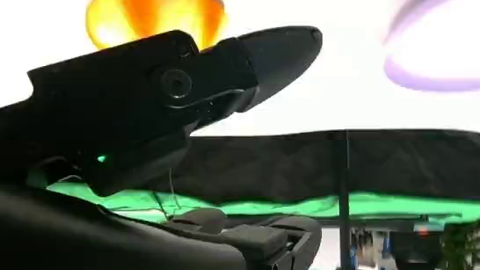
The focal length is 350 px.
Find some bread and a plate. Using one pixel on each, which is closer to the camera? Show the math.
Bread: pixel (155, 5), depth ≈ 22.4 cm
Plate: pixel (464, 54), depth ≈ 31.6 cm
Depths: 22.4 < 31.6
Closer: bread
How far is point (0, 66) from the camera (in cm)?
36.0
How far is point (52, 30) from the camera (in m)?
0.295
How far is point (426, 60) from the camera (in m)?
0.324
